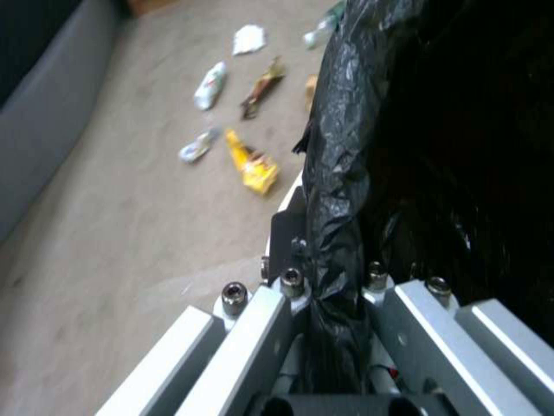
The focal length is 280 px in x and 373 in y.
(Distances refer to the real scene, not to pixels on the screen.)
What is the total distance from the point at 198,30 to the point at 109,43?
1.396 ft

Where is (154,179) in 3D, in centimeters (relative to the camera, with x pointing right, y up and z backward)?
(-31.7, 5.8, -70.8)

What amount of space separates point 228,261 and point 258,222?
0.278ft

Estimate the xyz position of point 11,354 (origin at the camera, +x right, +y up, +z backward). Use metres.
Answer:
(-0.533, -0.217, -0.543)

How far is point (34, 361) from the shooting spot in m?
0.522

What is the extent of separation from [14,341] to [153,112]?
0.562 m

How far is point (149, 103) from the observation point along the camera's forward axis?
915 mm

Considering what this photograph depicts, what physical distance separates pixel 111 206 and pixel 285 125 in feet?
1.531

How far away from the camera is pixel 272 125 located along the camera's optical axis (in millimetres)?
709

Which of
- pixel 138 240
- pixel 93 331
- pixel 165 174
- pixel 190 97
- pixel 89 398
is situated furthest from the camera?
pixel 190 97

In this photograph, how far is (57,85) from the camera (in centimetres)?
82.8

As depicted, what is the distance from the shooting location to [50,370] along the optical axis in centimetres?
50.4

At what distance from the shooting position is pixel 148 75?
1026 millimetres

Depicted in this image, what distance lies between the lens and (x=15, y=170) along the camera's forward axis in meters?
0.720

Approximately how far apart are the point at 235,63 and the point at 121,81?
1.595 feet

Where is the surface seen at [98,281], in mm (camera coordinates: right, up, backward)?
(-382, -114, -583)

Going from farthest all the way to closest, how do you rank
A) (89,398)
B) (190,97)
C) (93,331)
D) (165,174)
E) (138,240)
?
1. (190,97)
2. (165,174)
3. (138,240)
4. (93,331)
5. (89,398)

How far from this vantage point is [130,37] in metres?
1.262

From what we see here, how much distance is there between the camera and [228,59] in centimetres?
93.8

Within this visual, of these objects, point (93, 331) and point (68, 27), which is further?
point (68, 27)

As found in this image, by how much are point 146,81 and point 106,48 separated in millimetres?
335

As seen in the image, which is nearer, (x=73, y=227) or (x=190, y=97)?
(x=73, y=227)

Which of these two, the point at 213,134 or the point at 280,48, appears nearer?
the point at 213,134
